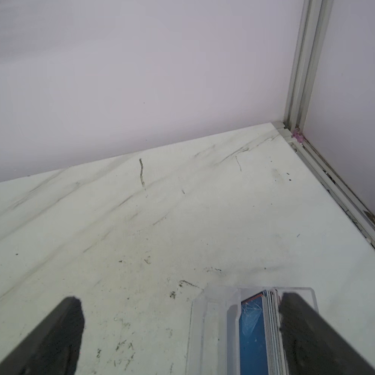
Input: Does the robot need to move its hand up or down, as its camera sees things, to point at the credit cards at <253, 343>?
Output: down
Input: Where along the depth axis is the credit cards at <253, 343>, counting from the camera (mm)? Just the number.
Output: 224
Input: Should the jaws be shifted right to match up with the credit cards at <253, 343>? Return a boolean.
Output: true
